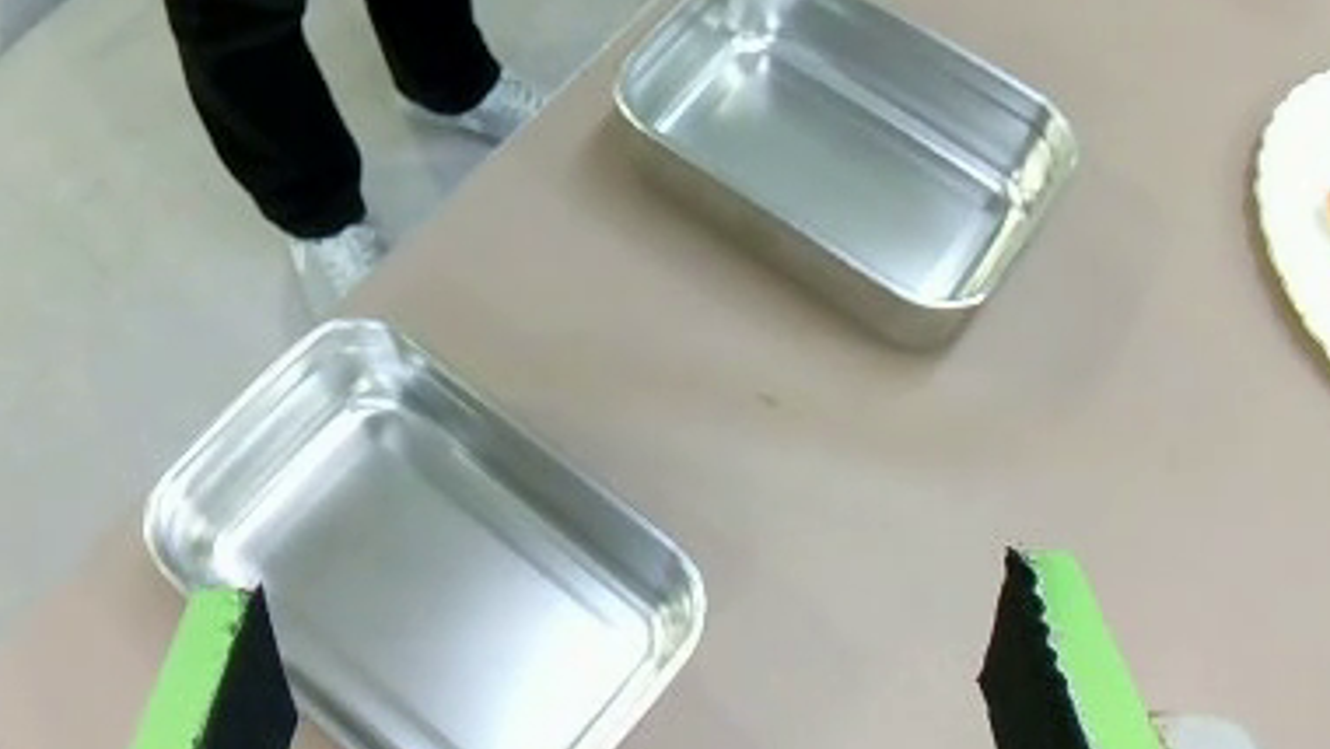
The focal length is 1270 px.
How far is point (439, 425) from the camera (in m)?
0.492
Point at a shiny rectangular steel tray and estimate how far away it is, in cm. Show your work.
Location: (880, 162)
Opposite edges: (667, 20), (1016, 253)
Span in pixels = √((1016 - 667)² + (253 - 20)²) = 420 px
True span ≈ 18.7 cm
Distance = focal length × true span / span in pixels = 1270 × 18.7 / 420 = 56.5 cm
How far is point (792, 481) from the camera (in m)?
0.504
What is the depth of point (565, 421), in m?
0.518
